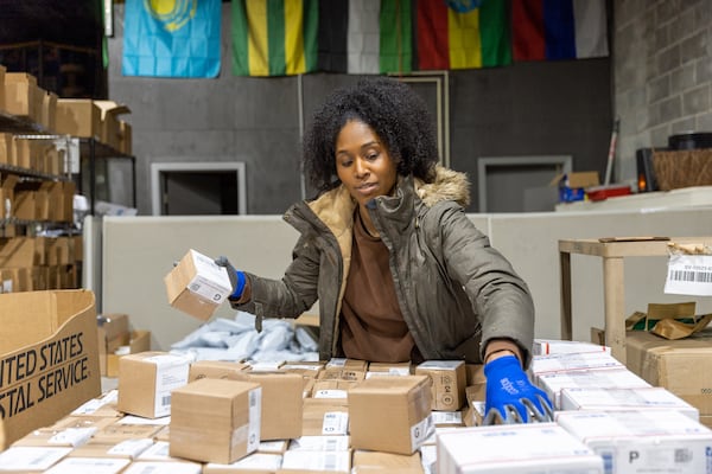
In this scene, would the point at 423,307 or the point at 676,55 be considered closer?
the point at 423,307

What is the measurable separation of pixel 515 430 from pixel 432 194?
36.7 inches

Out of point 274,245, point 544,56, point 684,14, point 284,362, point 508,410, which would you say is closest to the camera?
point 508,410

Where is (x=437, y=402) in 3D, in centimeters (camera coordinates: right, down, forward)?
(17, 34, 129)

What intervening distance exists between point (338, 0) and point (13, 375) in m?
5.76

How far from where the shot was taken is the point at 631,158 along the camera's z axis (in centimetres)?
598

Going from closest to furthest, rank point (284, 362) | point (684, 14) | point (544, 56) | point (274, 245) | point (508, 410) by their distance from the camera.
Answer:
point (508, 410) < point (284, 362) < point (274, 245) < point (684, 14) < point (544, 56)

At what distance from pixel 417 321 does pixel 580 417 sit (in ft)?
2.51

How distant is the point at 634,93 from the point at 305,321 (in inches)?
166

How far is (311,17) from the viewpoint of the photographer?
619 cm

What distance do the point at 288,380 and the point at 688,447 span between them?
2.05 ft

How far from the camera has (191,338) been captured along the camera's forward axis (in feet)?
11.4

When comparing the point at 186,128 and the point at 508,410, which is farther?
the point at 186,128

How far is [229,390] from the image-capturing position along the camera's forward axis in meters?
1.00

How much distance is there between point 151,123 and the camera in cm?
648

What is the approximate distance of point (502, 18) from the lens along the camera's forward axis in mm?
6168

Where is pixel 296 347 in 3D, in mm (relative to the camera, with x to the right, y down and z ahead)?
(-330, 610, 3445)

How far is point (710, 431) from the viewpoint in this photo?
0.86 meters

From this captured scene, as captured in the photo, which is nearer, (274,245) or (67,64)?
(274,245)

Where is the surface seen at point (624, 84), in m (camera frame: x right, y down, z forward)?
(2.61, -1.48, 6.09)

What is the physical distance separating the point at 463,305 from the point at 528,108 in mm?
5239

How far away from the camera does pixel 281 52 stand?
6.28 m

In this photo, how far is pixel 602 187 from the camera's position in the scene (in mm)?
5102
